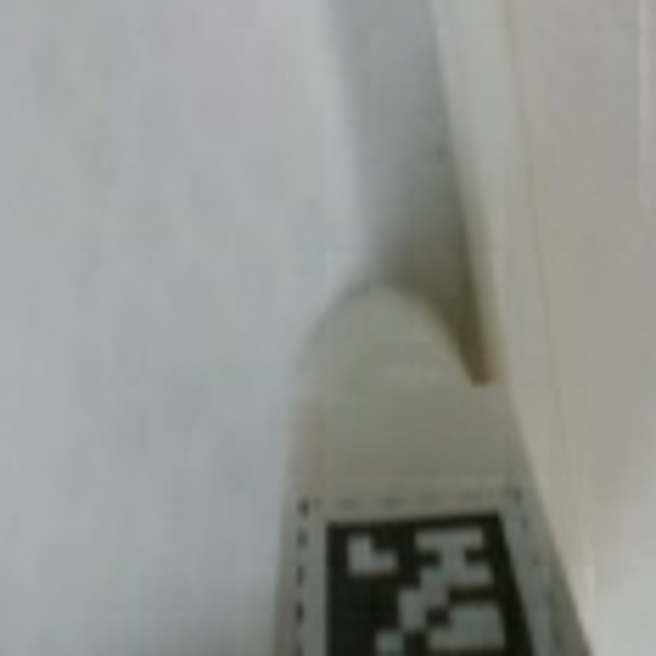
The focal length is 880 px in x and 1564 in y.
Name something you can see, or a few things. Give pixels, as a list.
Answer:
- leg [428, 591]

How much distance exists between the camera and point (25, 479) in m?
0.150

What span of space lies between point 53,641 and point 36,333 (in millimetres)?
31

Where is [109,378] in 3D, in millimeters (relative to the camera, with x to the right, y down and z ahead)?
(-36, 5, 148)

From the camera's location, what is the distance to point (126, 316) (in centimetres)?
14.7

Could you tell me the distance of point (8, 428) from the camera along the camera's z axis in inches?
5.85

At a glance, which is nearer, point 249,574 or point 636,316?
point 636,316

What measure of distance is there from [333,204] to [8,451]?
0.058 metres

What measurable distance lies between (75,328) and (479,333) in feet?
0.217

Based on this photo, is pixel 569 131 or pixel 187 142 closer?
pixel 569 131

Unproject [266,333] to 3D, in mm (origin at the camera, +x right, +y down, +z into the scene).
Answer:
(-10, 1, 149)

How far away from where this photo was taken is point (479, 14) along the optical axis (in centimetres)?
11.7

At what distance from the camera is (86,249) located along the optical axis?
5.71 inches

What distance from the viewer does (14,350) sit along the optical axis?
0.482 ft

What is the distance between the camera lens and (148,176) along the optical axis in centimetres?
14.4

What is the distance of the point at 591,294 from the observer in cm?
12.5

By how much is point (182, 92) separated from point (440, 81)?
41 mm
